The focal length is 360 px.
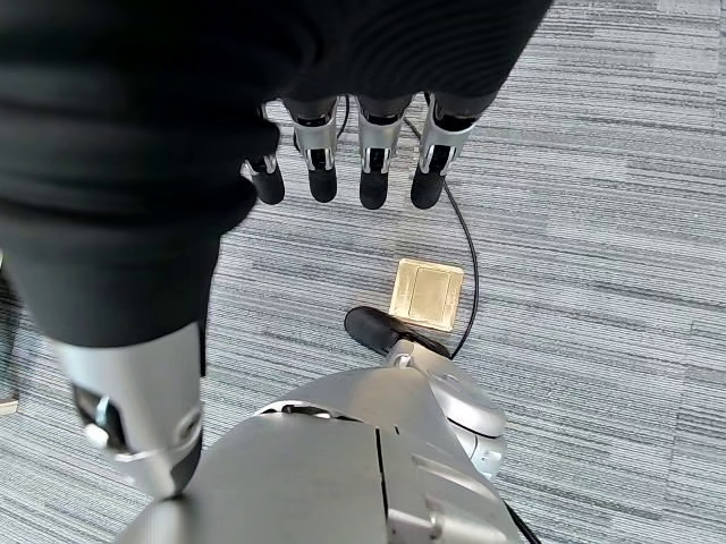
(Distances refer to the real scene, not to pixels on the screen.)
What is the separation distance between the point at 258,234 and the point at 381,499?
589 millimetres

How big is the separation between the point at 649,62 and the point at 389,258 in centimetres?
49.8

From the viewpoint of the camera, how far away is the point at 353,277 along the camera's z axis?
0.601 metres

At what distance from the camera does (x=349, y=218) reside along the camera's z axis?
1.996 feet

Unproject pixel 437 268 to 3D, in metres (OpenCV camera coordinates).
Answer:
(0.145, -0.034, 0.568)

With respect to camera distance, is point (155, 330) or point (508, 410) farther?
point (508, 410)

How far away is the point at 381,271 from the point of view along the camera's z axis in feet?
1.949

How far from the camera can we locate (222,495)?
0.276 feet

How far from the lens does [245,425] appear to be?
0.420 feet

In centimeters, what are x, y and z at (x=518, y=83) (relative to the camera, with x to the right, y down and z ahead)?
(27.8, -33.2, 57.8)

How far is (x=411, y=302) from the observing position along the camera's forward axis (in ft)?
1.878

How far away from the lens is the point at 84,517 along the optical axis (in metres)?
0.668

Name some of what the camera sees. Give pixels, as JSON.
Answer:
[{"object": "brass floor plate", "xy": [428, 295]}]

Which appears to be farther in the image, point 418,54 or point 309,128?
point 309,128

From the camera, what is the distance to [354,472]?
0.101 meters

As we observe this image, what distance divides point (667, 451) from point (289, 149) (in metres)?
0.759

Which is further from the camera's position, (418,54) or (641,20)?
(641,20)

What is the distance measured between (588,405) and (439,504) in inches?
22.36
